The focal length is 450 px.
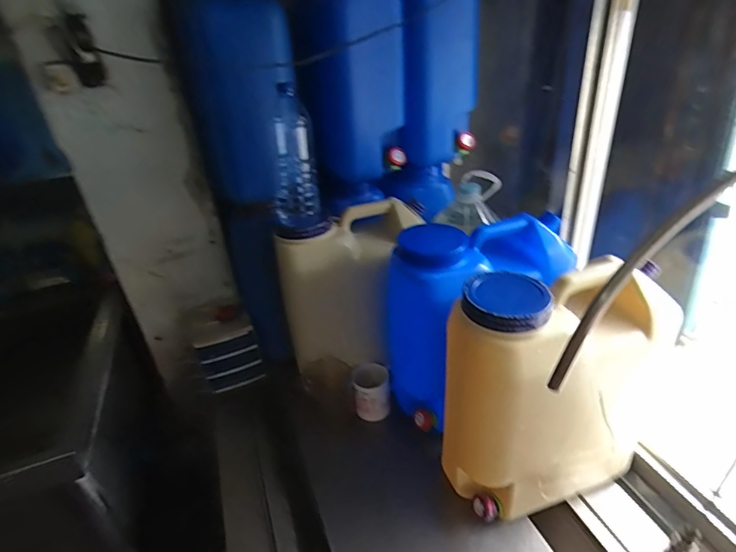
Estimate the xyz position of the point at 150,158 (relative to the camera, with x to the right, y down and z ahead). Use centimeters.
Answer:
(-47.1, -25.4, 97.1)

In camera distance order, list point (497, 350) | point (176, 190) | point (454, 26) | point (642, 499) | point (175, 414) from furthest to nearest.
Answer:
point (175, 414), point (176, 190), point (454, 26), point (642, 499), point (497, 350)

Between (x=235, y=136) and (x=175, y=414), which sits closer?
(x=235, y=136)

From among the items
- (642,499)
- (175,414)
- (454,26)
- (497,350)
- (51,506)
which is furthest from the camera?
(175,414)

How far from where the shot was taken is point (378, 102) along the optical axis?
3.175 ft

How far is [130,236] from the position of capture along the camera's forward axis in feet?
3.382

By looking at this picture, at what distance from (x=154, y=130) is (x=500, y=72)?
3.477 ft

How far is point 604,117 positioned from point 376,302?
0.541 meters

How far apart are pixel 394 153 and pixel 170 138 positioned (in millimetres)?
495

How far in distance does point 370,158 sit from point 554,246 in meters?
0.451

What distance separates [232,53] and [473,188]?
22.08 inches

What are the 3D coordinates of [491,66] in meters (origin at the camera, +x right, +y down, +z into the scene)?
(0.394, -0.669, 1.427)

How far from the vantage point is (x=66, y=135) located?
0.869 metres

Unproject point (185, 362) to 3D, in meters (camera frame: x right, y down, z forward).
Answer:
(-0.439, 0.207, 1.075)

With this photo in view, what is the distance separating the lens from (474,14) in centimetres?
93.7

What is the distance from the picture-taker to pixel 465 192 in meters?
1.003

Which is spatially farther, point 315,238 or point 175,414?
point 175,414

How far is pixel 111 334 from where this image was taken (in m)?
1.108

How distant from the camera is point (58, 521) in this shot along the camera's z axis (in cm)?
72.1

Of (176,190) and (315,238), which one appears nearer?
(315,238)

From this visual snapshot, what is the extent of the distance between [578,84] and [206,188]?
0.791 metres

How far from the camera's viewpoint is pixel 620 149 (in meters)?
1.122

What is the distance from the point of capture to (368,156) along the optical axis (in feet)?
3.370
